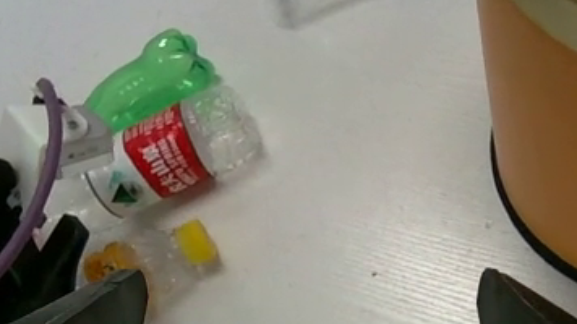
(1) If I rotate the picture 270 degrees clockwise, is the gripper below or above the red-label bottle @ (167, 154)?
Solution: above
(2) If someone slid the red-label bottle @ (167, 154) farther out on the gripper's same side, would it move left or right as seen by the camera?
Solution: left
